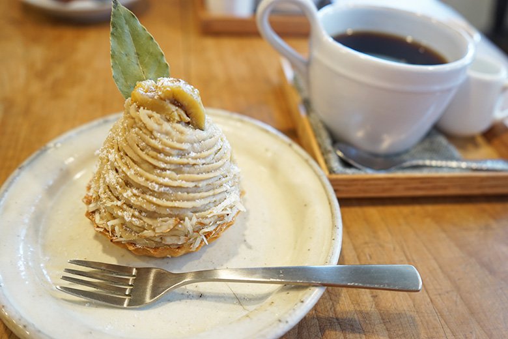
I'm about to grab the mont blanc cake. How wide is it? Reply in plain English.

The true width of the mont blanc cake is 7.5 cm.

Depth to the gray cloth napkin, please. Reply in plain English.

The gray cloth napkin lies at roughly 33.3 cm from the camera.

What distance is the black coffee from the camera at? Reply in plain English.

The black coffee has a depth from the camera of 33.1 cm.

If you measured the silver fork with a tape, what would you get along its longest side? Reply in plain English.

The object referred to as the silver fork is roughly 14.6 cm long.

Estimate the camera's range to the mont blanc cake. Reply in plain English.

The image puts the mont blanc cake at a depth of 23.3 cm.

